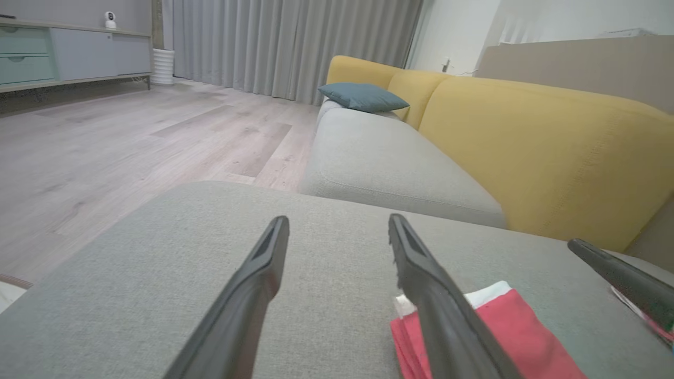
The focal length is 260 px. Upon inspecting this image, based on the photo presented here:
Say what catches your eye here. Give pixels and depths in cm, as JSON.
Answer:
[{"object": "blue pillow", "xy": [364, 96], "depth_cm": 164.1}]

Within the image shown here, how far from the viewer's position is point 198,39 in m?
3.227

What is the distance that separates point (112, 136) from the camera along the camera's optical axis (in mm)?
1370

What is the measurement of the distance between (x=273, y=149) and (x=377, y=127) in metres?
0.788

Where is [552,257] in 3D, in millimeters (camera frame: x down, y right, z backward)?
(95, 362, -420)

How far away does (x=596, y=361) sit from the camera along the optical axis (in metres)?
0.247

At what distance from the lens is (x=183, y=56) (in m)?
3.314

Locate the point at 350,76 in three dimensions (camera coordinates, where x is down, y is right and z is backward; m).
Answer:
(-1.304, 0.147, -2.667)

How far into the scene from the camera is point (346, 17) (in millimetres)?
3151

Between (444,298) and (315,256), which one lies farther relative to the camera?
(315,256)

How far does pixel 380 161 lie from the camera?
2.441 ft

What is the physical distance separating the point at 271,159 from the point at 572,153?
1356mm

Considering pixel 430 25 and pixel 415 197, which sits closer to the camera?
pixel 415 197

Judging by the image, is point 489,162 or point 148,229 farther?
point 489,162

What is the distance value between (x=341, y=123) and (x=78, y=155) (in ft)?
3.999

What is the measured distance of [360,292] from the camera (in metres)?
0.275

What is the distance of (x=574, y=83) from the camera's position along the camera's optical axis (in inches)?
37.07

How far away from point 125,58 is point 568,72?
298.0 cm
